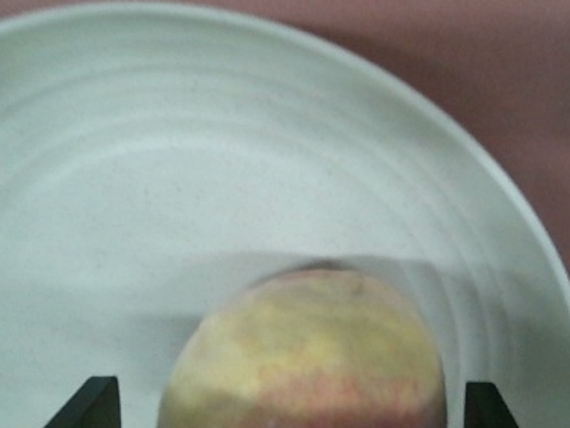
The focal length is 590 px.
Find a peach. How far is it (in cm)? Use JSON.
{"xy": [304, 412], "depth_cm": 12.7}
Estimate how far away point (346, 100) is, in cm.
14.6
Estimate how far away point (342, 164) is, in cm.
15.8
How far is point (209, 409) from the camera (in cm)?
13.2
